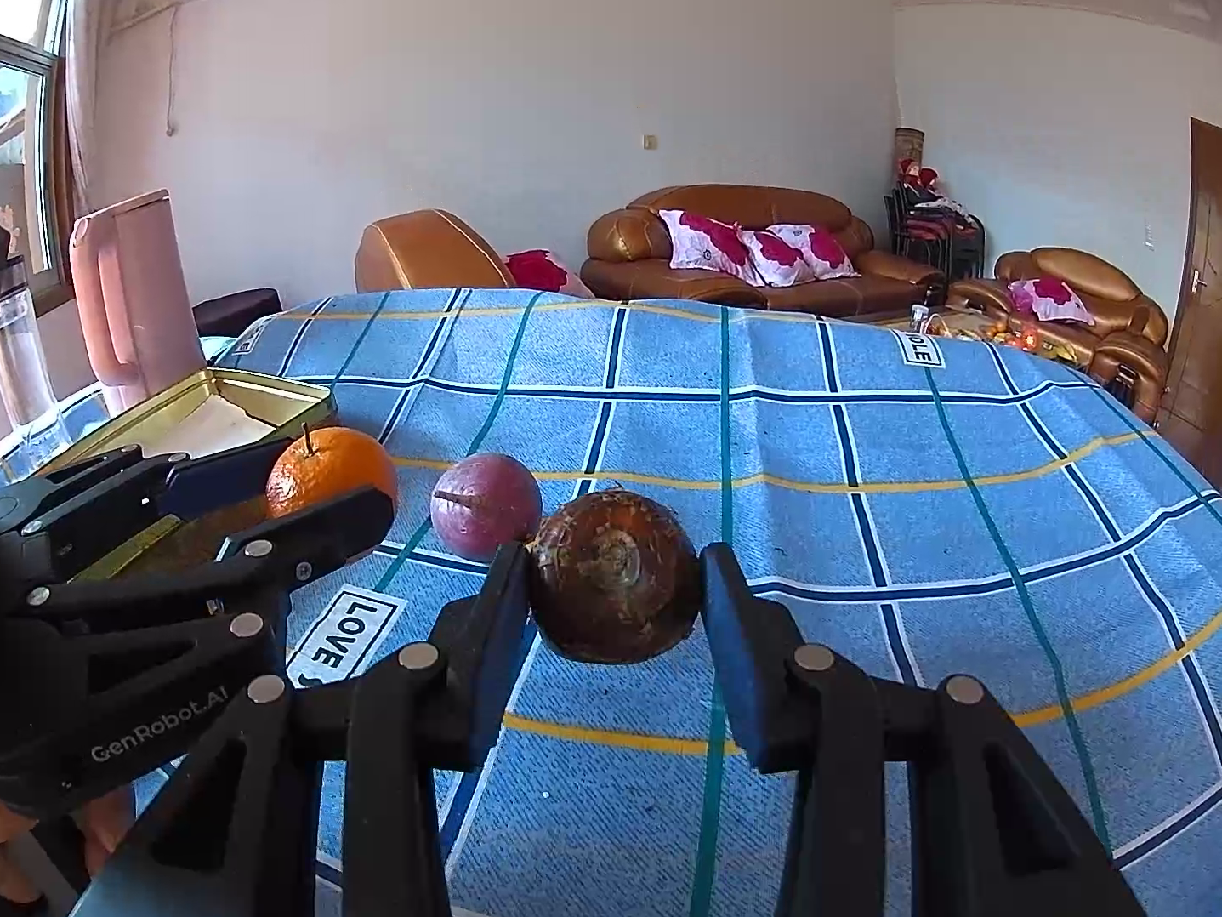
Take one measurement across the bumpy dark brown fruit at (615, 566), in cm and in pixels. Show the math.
True size ≈ 3.9 cm
Edge pixels: (615, 490), (615, 663)
Size in pixels = 663 - 490 = 173 px
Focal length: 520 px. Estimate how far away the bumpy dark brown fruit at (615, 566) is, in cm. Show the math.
Distance from the camera = focal length * true size / size in pixels = 520 * 3.9 / 173 = 11.7 cm
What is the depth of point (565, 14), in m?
2.097
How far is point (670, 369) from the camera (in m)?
0.355
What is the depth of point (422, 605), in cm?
21.1
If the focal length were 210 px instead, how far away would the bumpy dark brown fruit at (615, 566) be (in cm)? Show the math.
Distance from the camera = focal length * true size / size in pixels = 210 * 3.9 / 173 = 4.7 cm
